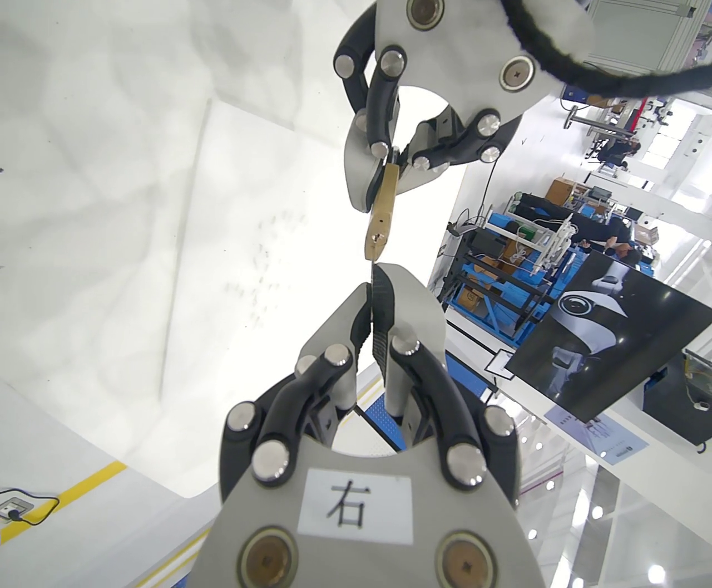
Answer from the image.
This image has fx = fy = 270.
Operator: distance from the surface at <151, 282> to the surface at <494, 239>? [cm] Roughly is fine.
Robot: Roughly 253 centimetres in a straight line.
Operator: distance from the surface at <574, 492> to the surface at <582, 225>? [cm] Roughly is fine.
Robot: Roughly 498 centimetres in a straight line.
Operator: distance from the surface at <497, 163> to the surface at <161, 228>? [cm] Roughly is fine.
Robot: Roughly 296 centimetres in a straight line.
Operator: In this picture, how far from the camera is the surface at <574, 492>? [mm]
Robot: Somewhere near 4519 millimetres.
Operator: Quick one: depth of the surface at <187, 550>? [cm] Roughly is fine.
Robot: 227 centimetres from the camera.
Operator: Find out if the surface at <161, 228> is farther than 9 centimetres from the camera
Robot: Yes.
